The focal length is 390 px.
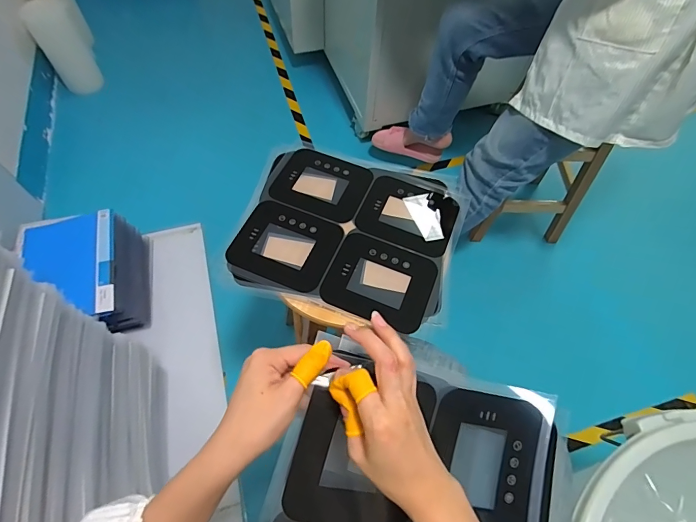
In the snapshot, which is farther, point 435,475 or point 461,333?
point 461,333

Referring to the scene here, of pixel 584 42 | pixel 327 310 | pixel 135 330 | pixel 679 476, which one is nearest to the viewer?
pixel 327 310

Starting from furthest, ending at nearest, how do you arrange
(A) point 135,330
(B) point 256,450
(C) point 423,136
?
(C) point 423,136 → (A) point 135,330 → (B) point 256,450

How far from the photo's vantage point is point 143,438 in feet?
2.75

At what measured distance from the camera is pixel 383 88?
4.159 feet

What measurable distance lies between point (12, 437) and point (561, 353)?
1938 mm

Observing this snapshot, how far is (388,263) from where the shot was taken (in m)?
0.57

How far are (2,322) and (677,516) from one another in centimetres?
99.3

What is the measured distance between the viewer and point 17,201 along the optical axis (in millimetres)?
1402

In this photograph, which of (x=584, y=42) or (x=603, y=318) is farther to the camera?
(x=603, y=318)

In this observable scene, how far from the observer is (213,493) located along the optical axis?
303 millimetres

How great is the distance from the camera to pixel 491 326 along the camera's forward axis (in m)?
1.70

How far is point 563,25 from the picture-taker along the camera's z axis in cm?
75.6

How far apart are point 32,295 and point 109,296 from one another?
423mm

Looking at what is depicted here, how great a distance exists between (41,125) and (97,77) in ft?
1.59

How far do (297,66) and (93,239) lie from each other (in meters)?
1.17

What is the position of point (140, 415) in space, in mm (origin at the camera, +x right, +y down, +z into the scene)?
(-456, 341, 859)

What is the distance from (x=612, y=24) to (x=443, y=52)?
40.2cm

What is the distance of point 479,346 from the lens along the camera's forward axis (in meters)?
1.76

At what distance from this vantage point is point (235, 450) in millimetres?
297

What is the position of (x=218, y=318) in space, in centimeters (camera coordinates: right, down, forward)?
(-40.1, 17.6, 120.3)

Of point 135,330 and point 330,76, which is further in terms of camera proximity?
point 330,76

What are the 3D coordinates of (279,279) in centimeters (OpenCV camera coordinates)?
(-9.8, 2.6, 56.0)
